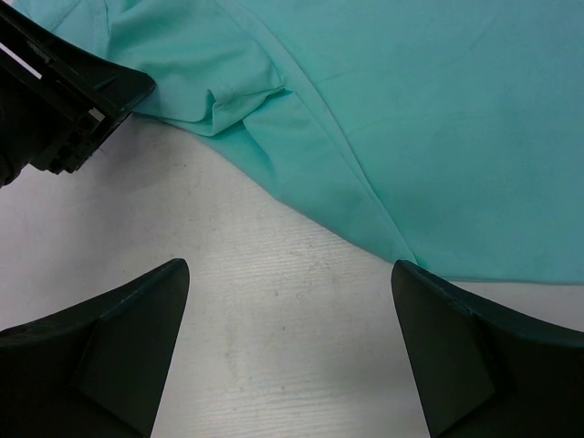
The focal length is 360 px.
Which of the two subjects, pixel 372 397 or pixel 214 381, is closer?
pixel 372 397

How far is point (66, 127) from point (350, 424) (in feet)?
0.922

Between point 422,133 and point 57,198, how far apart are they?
32.9 centimetres

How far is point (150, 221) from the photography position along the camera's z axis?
0.311 metres

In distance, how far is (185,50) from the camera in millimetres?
317

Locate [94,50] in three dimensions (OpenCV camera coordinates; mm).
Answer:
(-188, -161, 341)

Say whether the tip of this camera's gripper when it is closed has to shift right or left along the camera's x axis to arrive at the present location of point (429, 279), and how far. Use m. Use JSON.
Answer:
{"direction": "right", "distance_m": 0.047}

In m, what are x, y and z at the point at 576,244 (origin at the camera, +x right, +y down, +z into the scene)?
(0.197, 0.018, 0.245)

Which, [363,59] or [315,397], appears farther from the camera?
[363,59]

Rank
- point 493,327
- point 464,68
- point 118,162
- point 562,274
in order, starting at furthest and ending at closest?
point 118,162
point 464,68
point 562,274
point 493,327

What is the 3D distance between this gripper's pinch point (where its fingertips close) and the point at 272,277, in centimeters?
13.5

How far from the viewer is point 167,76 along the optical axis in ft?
1.023

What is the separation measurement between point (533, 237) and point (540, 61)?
5.41 inches

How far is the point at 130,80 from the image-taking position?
287 millimetres

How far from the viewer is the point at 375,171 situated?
281 millimetres

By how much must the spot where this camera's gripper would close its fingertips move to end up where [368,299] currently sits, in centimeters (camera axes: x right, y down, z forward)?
(6.0, 4.2, 11.5)

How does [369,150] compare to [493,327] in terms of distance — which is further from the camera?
[369,150]

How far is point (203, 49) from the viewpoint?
31.8cm

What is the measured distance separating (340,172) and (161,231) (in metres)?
0.159

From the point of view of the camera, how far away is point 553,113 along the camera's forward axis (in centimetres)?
26.4

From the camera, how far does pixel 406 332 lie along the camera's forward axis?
0.129 metres

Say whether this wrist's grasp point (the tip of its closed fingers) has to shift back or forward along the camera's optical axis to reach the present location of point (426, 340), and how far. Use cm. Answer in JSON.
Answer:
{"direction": "back", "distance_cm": 4.0}

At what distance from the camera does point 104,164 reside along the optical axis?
0.331m

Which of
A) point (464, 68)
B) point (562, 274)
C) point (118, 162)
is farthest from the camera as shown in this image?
point (118, 162)

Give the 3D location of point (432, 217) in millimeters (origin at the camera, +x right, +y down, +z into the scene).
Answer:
(106, 0, 267)

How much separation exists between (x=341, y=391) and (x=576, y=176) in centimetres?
22.7

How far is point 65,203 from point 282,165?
0.208 metres
